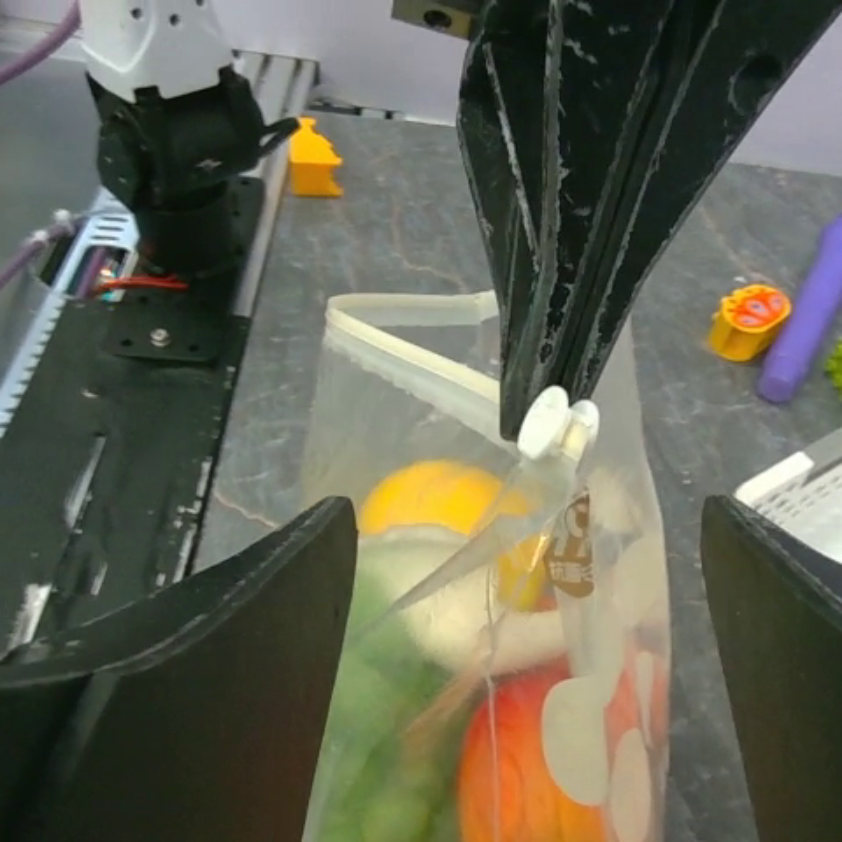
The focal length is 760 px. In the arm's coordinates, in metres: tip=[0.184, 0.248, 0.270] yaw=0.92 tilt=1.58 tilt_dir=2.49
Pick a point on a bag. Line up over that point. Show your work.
Bag: at (434, 744)
Where the gripper would land: (528, 508)
Gap right in the picture ~ -0.004 m
Gap up in the picture ~ -0.009 m
Picture right, in the arm's axes = (cos(yaw), sin(yaw)) = (cos(0.92), sin(0.92)) = (0.606, 0.796)
Picture up, in the arm's axes = (-sin(yaw), cos(yaw)) = (-0.796, 0.606)
Move = gap right * picture right + gap up * picture up = -0.004 * (0.606, 0.796) + (-0.009) * (-0.796, 0.606) = (0.005, -0.009) m
Goal = tip + move = (0.184, 0.248) + (0.005, -0.009) = (0.189, 0.239) m
Distance to move = sqrt(0.005**2 + (-0.009)**2) = 0.010 m
Lined up already (within 0.02 m)? 0.010 < 0.02, so yes
